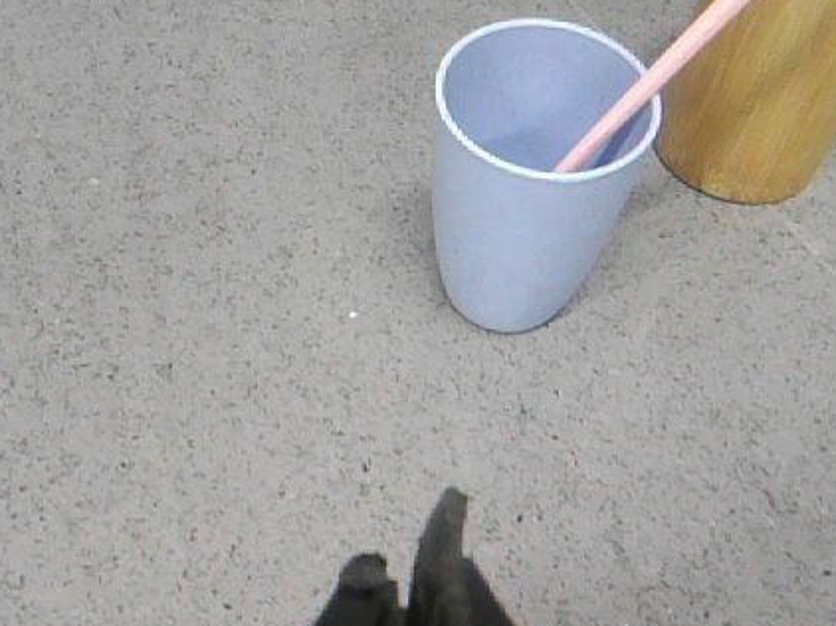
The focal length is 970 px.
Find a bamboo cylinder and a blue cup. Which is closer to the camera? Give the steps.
Bamboo cylinder: pixel (765, 98), depth ≈ 41.1 cm
Blue cup: pixel (523, 230), depth ≈ 34.0 cm
Comparison: 34.0 < 41.1
Closer to the camera: blue cup
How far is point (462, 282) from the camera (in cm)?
38.7
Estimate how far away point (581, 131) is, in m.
0.379
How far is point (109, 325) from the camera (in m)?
0.402
